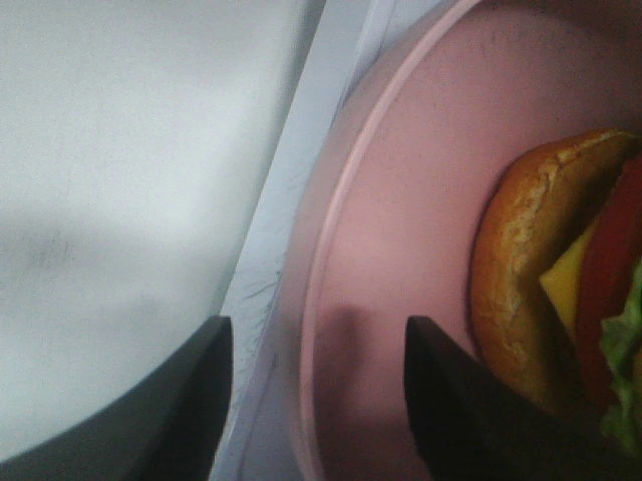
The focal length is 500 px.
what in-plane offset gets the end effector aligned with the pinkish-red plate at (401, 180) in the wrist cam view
Right: 1.1 in, up: 1.1 in.
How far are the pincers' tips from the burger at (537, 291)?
~3.7 in.
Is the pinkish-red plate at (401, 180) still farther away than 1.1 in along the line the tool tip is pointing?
Yes.
